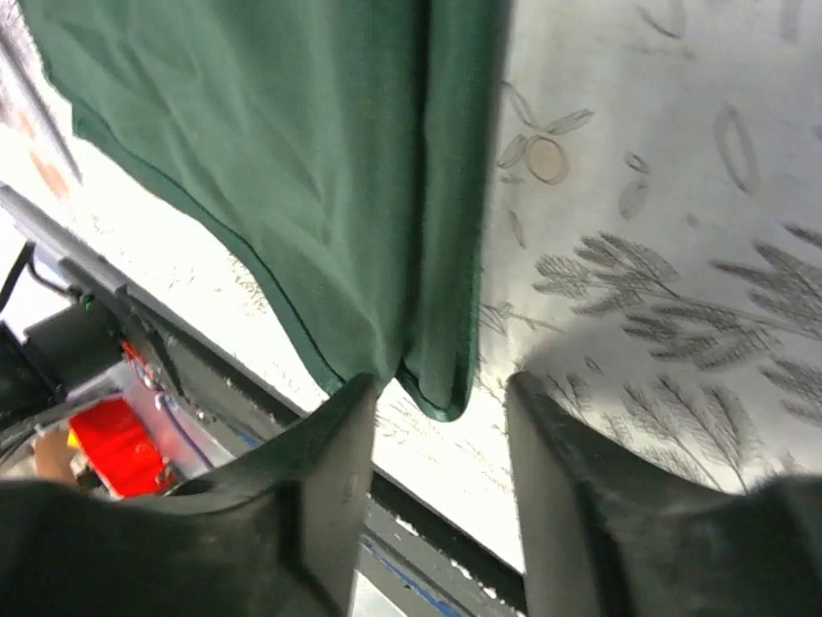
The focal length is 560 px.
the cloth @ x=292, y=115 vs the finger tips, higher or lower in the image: higher
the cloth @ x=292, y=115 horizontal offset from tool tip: left 40 mm
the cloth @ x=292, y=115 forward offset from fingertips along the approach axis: 54 mm
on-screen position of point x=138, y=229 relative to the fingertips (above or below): above
